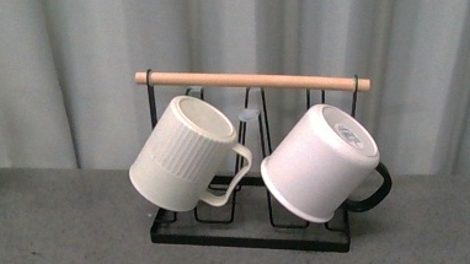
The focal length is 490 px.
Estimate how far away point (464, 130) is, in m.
0.698
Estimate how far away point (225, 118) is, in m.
0.520
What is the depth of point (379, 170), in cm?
49.4
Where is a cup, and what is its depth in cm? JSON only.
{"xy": [326, 157], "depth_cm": 45.2}
